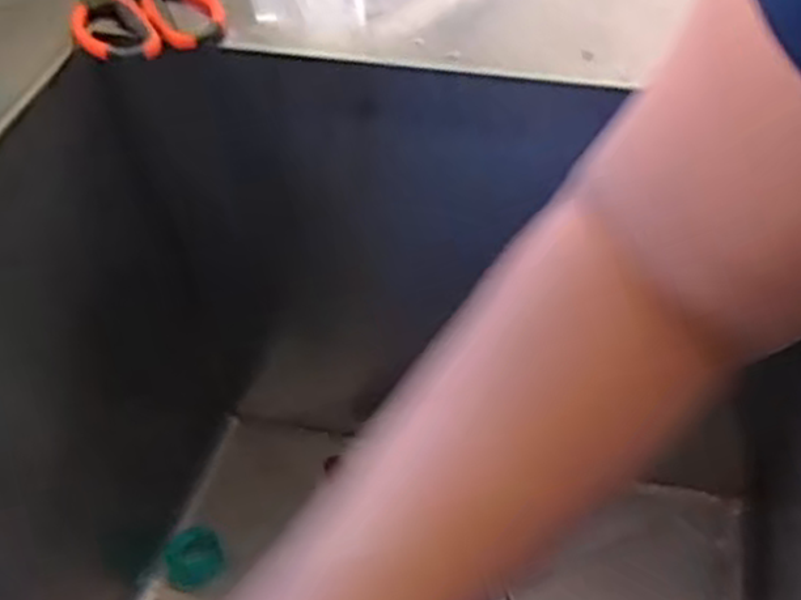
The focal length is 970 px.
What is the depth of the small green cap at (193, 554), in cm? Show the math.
Edge pixels: (193, 525), (193, 592)
Real size ≈ 5.3 cm
Size in pixels = 592 - 525 = 67 px
Depth = focal length × real size / size in pixels = 970 × 5.3 / 67 = 76.7 cm
